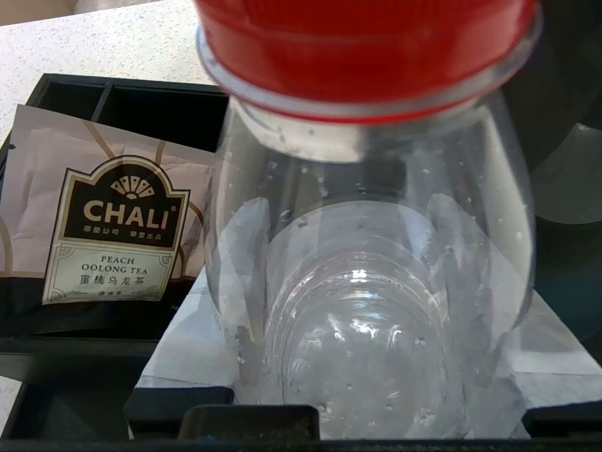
From where this photo was taken, how far away is the surface at column 167, row 28 in millimeters? Number only.
470
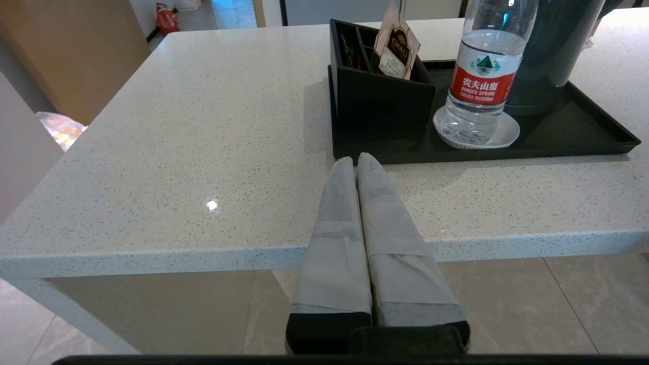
From where this photo was taken, how far away is the surface at column 156, row 300 in millimeters? Number only.
551
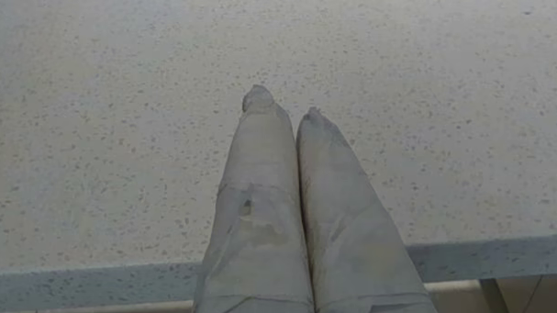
From where this photo was taken, how far away is the surface at column 132, row 13 in millimeters? Number only.
502
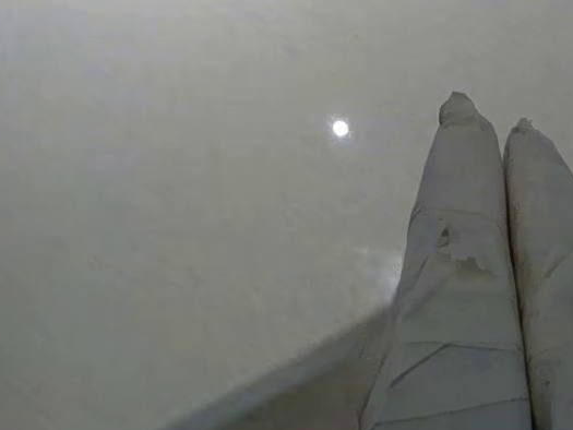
From where this photo was taken, how far away is the surface at column 167, row 414 in millimeters? Number only.
459
